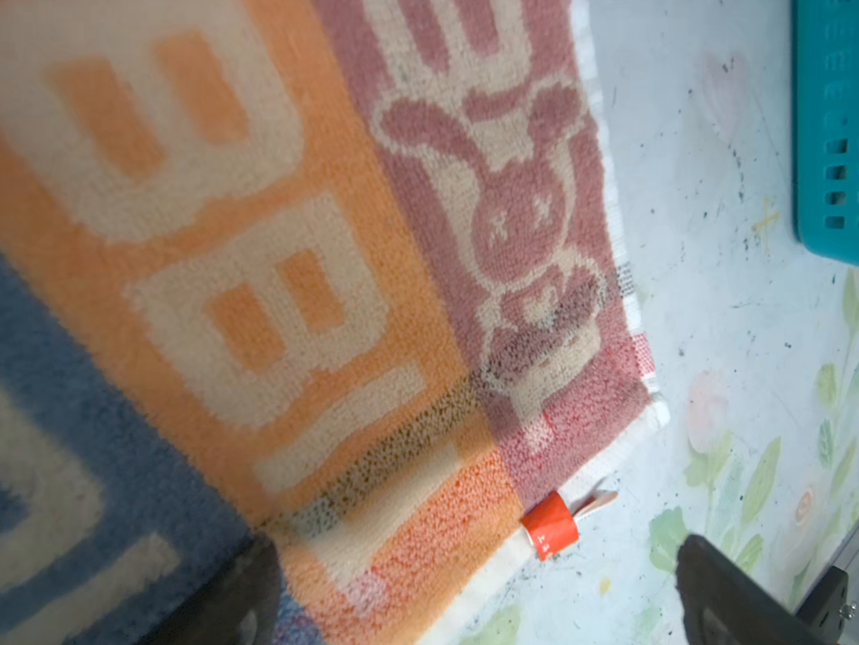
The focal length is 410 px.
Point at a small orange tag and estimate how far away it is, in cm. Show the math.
Position in the image: (549, 524)
Edge pixels: (537, 506), (563, 548)
Size in pixels = √((563 - 537)² + (548 - 506)²) = 49 px
Actual size ≈ 1.8 cm
Depth = focal length · actual size / size in pixels = 410 · 1.8 / 49 = 15.1 cm
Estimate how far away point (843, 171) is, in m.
0.180
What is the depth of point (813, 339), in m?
0.246
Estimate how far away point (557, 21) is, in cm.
11.5
